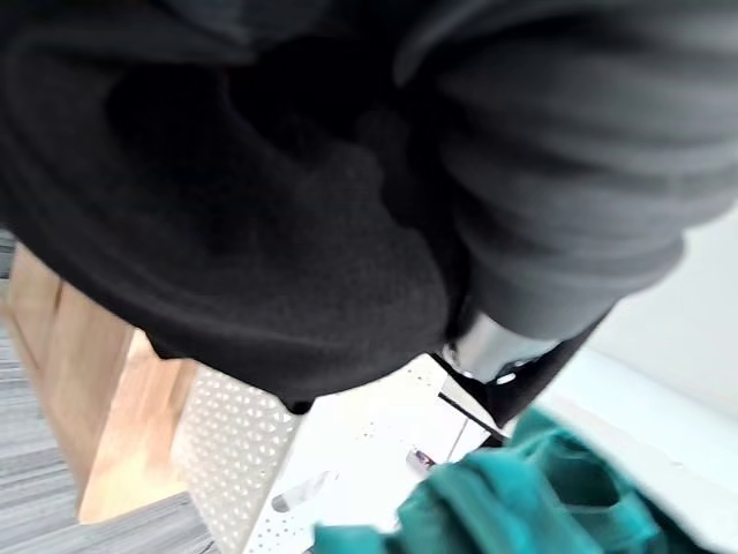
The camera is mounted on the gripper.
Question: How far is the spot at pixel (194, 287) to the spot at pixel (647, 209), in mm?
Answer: Approximately 88 millimetres.

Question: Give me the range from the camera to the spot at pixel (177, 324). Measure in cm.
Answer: It's roughly 7.8 centimetres from the lens.

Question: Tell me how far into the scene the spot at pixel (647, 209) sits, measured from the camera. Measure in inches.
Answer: It's about 2.4 inches away.

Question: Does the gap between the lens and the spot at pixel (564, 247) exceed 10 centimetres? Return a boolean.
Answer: False

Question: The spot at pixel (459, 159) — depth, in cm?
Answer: Its depth is about 6.8 centimetres.

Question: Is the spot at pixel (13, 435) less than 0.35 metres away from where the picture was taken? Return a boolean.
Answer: False

